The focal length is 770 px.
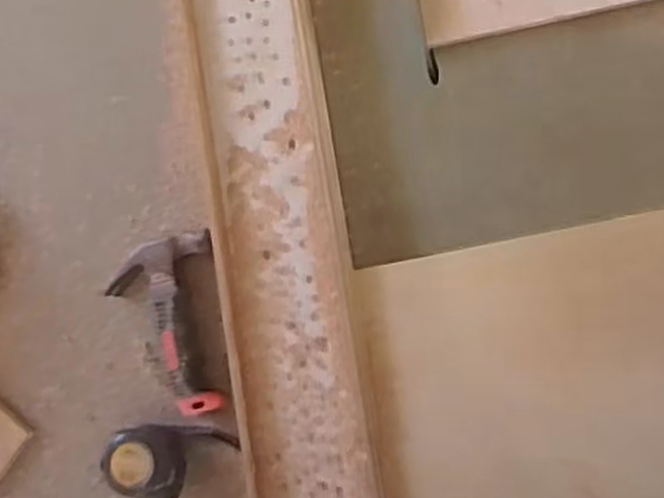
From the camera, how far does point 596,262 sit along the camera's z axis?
61.0 cm

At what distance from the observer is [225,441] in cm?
71.9

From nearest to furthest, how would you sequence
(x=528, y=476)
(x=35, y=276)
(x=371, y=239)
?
1. (x=528, y=476)
2. (x=371, y=239)
3. (x=35, y=276)

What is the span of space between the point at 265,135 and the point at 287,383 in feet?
0.71

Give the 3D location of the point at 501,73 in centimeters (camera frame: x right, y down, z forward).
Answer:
(14.9, -15.4, 65.8)

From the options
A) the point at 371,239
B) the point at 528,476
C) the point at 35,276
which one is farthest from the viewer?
the point at 35,276

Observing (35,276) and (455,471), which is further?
(35,276)

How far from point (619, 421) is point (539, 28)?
341 millimetres

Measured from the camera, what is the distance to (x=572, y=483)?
605 millimetres

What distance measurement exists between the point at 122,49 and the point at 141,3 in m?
0.04

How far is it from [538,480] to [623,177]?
264 millimetres

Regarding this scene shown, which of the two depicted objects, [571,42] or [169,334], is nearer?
[571,42]

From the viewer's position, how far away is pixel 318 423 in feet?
2.21

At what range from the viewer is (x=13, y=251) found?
0.79m

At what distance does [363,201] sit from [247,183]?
103 mm

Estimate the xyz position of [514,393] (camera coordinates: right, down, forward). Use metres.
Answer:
(0.152, 0.120, 0.627)

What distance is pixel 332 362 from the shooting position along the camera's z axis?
0.67 m

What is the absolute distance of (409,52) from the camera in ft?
2.21

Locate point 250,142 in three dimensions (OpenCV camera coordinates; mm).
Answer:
(-69, -95, 706)

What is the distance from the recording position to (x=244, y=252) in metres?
0.70

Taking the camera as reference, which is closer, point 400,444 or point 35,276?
point 400,444

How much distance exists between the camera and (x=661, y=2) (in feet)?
2.01

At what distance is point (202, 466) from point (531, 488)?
0.29 metres
